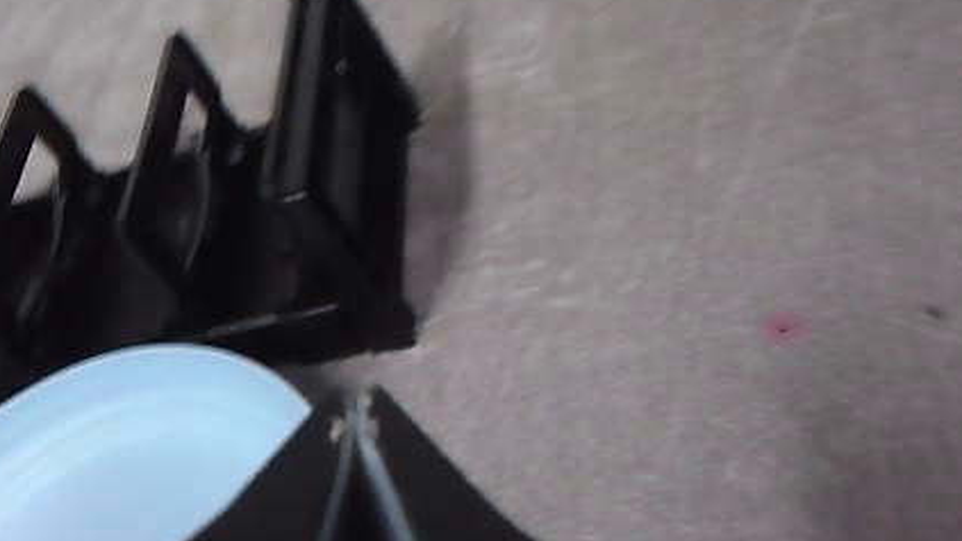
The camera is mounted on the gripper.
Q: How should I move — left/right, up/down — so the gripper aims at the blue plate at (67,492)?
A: 4.0 inches to the left and 5.7 inches down.
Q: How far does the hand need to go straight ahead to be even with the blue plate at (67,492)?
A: 7.6 inches.
